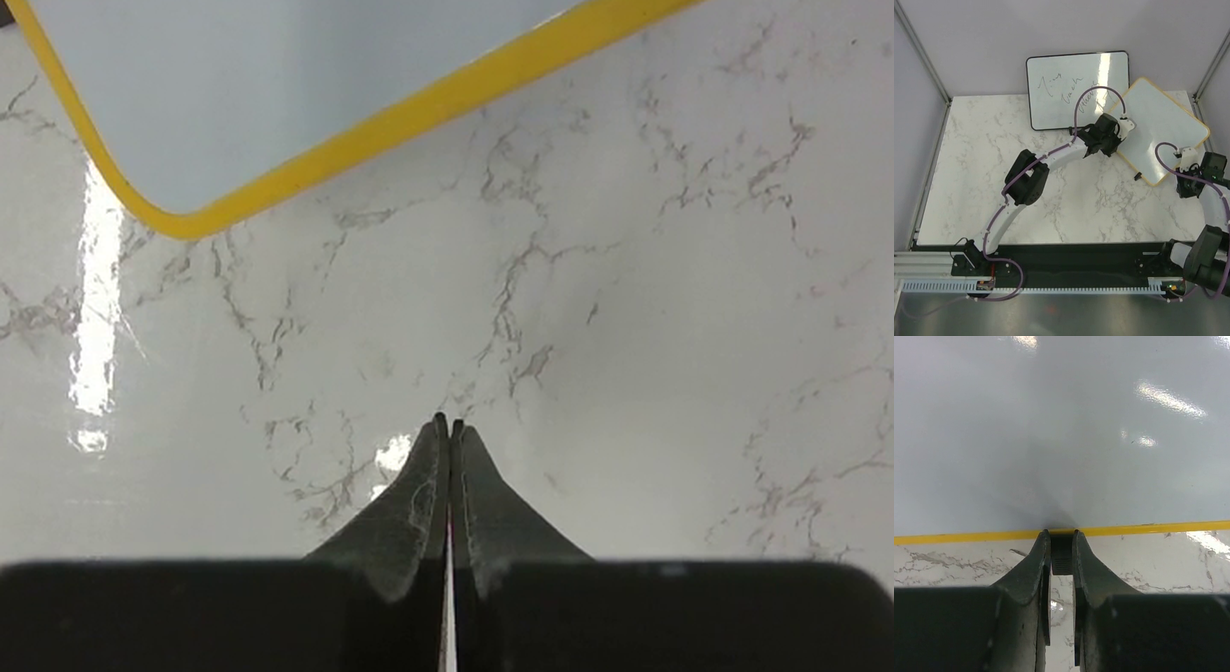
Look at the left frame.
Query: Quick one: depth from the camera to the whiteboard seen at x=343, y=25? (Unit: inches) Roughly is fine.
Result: Around 4 in.
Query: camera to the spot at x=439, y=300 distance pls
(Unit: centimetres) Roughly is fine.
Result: Around 19 cm.
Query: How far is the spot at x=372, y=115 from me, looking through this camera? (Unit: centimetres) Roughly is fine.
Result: The depth is 11 cm.
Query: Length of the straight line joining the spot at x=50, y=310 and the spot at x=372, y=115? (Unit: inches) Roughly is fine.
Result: That's roughly 5 in.
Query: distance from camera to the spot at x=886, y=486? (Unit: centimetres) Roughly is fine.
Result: I'd estimate 22 cm.
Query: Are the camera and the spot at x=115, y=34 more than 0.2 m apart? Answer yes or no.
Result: No.
